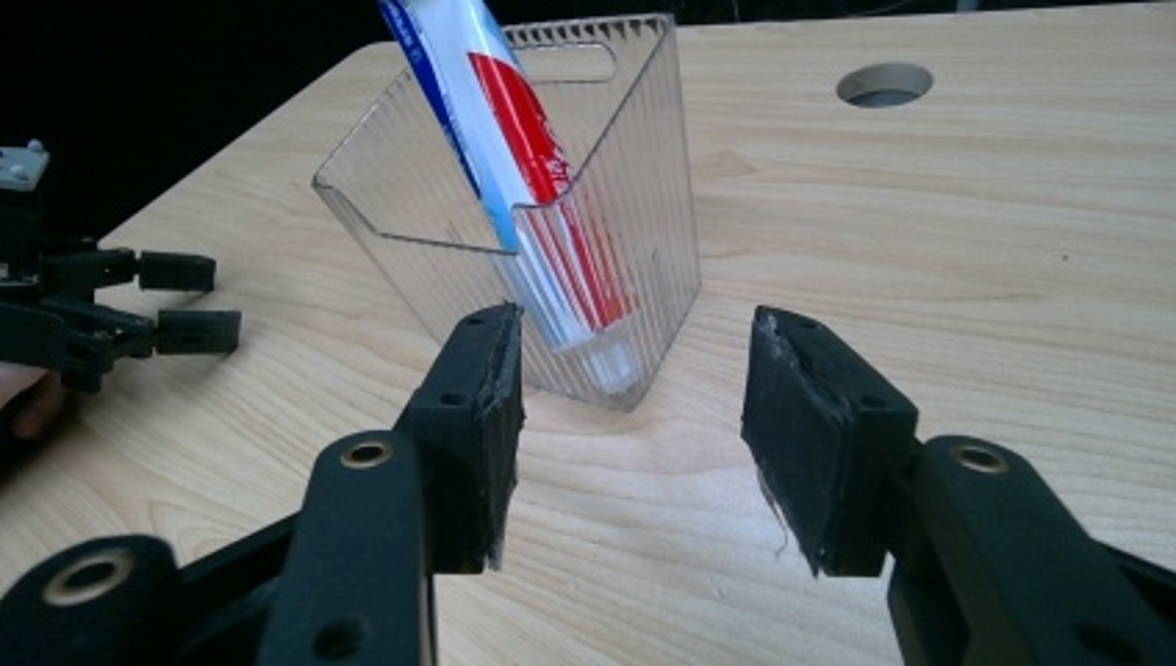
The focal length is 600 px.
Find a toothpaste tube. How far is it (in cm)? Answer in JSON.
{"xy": [561, 276], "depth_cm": 18.2}
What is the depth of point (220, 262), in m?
0.42
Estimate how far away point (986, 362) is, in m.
0.21
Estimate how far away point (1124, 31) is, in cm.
31.2
